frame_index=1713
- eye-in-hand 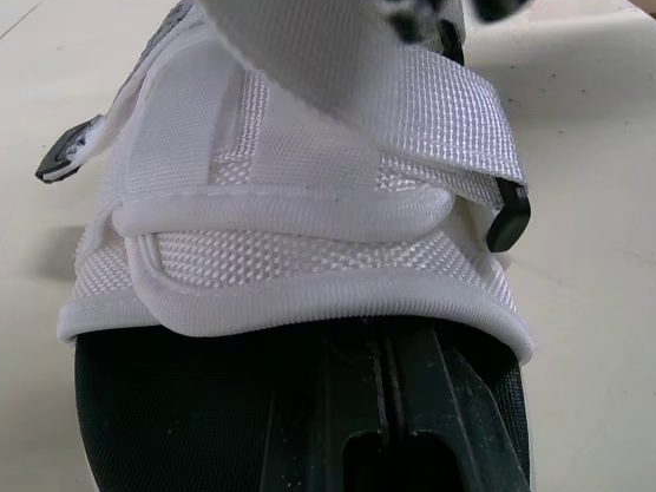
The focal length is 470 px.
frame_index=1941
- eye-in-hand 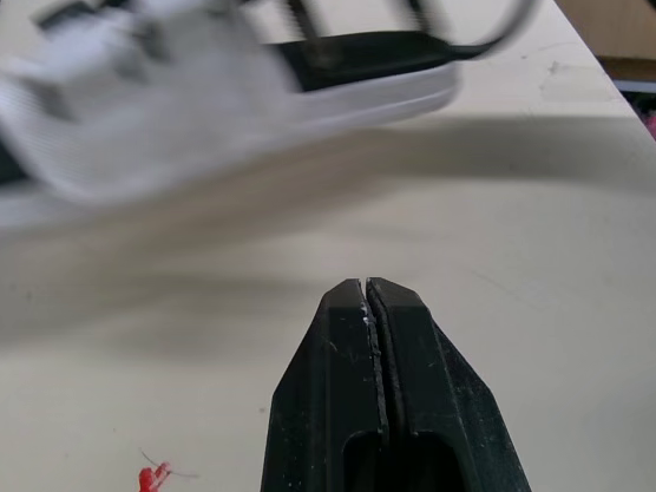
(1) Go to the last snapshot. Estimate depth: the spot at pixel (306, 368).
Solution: 7.0 cm
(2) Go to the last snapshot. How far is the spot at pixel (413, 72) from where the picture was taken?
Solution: 20.7 cm
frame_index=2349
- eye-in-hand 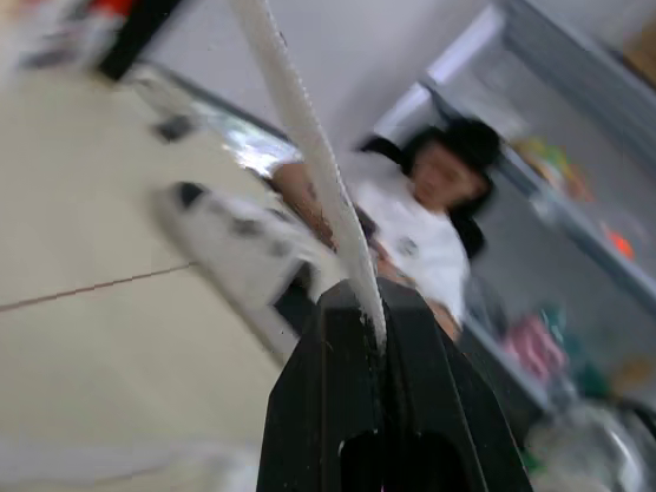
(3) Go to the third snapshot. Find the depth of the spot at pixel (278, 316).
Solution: 37.6 cm
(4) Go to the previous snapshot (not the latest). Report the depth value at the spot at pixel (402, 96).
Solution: 21.1 cm
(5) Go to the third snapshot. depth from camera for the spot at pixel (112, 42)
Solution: 49.5 cm
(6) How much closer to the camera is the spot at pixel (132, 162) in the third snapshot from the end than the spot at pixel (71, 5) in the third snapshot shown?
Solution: 35.0 cm
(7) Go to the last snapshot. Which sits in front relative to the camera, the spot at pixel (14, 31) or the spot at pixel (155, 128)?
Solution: The spot at pixel (14, 31)
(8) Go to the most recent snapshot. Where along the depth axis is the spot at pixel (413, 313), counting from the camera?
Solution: 7.3 cm
